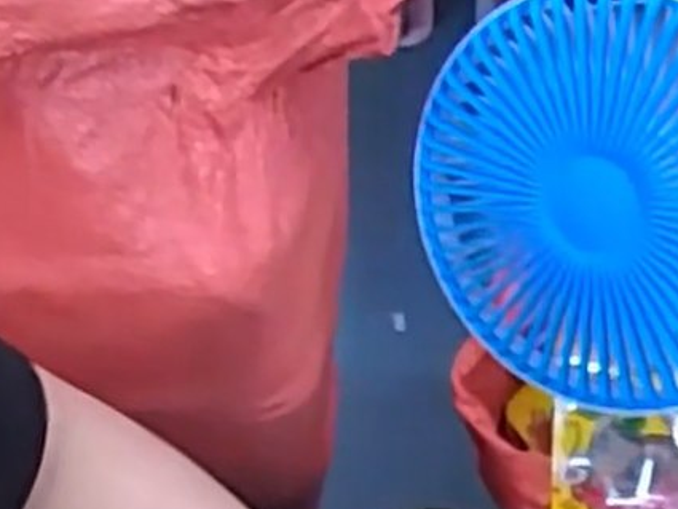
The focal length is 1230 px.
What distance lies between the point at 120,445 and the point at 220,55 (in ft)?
0.524

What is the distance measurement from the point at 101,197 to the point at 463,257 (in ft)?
0.506

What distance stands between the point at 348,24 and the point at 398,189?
2.803 ft

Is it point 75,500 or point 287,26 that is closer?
point 75,500

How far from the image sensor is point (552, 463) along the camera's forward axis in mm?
707

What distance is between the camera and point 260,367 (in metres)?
0.522

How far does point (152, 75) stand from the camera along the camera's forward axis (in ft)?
1.492

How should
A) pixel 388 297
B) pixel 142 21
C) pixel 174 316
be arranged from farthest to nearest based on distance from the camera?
pixel 388 297, pixel 174 316, pixel 142 21

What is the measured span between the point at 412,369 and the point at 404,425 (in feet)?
0.197

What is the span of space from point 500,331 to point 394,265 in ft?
2.532

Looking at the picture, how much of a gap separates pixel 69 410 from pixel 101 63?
14.3 cm

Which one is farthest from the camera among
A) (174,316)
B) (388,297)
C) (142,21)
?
(388,297)

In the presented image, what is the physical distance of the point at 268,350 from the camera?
51.6 cm

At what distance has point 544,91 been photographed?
494 mm

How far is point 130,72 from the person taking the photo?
17.87 inches

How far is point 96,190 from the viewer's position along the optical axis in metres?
0.457

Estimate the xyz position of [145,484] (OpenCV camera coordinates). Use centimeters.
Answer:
(-5.6, 6.6, 35.9)

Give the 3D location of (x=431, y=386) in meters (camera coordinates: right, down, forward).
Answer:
(0.096, 0.138, 1.296)

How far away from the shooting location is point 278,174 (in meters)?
0.471

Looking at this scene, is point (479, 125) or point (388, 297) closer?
point (479, 125)

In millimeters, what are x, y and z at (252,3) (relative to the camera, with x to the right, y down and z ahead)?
(-32, -92, 448)

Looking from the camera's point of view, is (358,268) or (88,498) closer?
(88,498)

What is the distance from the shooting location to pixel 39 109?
0.445 m
